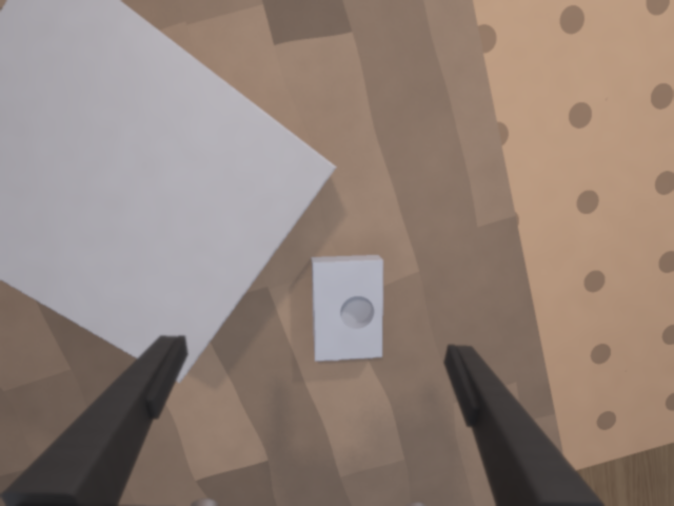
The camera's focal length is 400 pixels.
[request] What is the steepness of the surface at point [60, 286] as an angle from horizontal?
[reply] about 0 degrees
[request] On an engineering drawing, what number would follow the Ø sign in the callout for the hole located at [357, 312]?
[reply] about 22 millimeters
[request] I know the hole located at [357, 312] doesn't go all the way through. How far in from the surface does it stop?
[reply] about 10 millimeters
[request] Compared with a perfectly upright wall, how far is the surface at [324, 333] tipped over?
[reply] about 90 degrees
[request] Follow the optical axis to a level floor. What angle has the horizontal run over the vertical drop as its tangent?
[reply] about 13 degrees
